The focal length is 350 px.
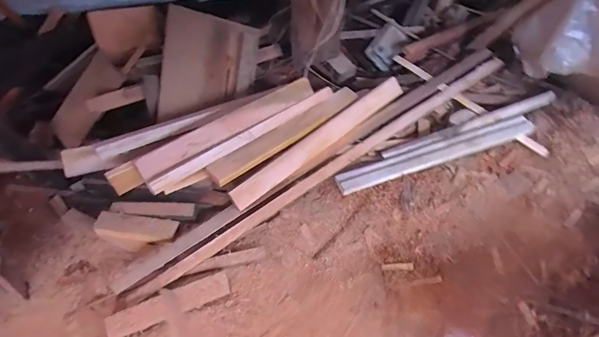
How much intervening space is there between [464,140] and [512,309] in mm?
785

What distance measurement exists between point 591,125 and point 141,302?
87.16 inches

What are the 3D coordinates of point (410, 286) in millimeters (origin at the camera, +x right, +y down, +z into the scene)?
(427, 452, 1345)

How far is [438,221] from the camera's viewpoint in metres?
1.489

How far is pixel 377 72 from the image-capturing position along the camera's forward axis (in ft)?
6.750

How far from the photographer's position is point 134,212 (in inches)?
57.11

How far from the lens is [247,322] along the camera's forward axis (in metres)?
1.301

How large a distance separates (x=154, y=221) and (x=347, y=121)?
981 mm

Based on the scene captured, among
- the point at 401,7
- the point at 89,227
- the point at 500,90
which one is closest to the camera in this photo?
the point at 89,227

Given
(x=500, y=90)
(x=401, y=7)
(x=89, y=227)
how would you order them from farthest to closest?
(x=401, y=7) > (x=500, y=90) > (x=89, y=227)

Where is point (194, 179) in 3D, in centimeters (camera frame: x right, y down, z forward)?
(-42.2, 4.3, 140.6)

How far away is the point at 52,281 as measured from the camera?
4.588ft

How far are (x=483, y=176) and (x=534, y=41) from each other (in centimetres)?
78.8

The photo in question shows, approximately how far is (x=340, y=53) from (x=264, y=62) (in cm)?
47.1

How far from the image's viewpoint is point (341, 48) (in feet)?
6.652

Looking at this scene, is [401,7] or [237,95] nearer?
[237,95]

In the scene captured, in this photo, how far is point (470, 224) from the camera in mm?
1513

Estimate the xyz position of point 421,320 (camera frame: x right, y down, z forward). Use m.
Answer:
(0.442, 0.553, 1.271)

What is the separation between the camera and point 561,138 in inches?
69.02

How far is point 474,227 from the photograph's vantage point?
4.958 feet

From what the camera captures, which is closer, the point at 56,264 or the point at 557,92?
the point at 56,264

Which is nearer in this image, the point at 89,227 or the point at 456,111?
the point at 89,227

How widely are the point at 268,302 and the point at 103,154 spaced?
829 mm
